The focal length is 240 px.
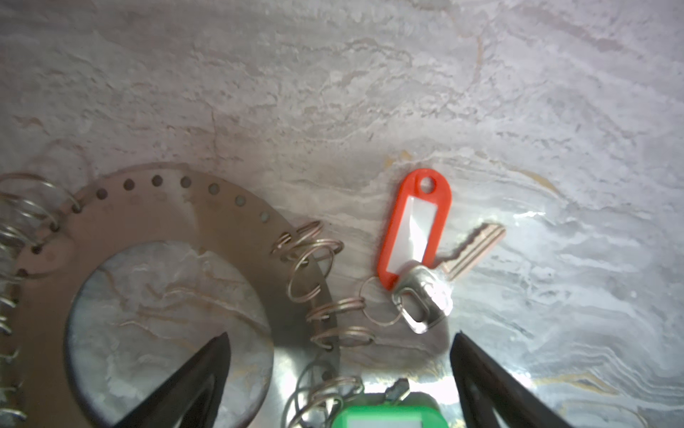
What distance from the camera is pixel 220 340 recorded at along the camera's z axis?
9.0 centimetres

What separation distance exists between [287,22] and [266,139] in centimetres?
4.5

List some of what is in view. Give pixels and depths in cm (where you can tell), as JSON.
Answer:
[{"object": "green tag", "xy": [389, 419]}, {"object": "keyring", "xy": [382, 324]}, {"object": "red key", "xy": [414, 225], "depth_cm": 9.8}]

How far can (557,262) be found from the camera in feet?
0.33

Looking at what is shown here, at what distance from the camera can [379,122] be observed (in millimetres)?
98

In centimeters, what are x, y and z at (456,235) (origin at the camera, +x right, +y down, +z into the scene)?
(4.8, 1.0, 9.9)

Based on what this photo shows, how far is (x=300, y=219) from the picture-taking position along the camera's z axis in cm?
10.0

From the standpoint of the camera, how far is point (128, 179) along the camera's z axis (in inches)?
3.88

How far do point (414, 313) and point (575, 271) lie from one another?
0.225ft

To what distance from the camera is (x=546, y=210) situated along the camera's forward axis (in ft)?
0.32

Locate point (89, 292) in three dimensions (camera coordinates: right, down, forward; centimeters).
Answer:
(-10.6, 3.3, 10.2)

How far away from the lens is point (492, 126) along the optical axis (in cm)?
9.8

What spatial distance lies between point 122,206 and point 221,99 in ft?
0.19

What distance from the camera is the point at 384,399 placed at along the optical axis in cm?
10.1

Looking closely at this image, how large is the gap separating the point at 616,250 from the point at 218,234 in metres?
0.16
